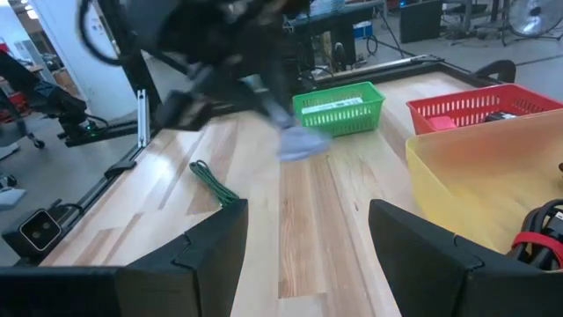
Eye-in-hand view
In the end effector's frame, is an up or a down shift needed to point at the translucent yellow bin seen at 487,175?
down

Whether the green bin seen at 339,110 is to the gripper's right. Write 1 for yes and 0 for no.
1

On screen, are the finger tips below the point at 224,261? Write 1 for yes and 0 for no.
0

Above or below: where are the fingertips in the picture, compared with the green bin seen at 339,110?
below

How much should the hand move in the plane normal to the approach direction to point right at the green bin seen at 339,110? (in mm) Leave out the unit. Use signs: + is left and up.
(-82, -33)

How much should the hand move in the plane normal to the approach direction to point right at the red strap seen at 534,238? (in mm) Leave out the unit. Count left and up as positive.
(-186, -78)

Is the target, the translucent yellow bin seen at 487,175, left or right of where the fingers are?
right

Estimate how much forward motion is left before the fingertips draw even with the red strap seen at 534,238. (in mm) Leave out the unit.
90

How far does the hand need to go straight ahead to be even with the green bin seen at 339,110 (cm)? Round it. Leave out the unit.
38

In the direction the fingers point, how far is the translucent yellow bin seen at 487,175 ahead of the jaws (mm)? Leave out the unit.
210

